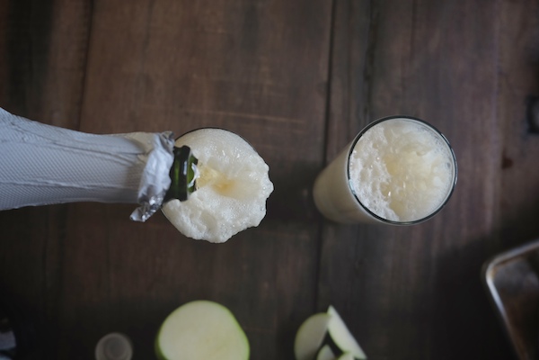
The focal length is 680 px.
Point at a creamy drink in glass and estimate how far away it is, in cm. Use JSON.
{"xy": [389, 174], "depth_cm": 42.2}
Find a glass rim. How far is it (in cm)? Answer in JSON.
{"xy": [436, 132], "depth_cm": 42.1}
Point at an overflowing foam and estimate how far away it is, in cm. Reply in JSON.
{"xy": [222, 187], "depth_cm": 40.6}
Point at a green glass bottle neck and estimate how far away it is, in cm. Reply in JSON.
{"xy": [182, 175], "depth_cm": 34.5}
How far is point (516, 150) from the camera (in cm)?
50.7
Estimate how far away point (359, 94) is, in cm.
49.5
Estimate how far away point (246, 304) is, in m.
0.487
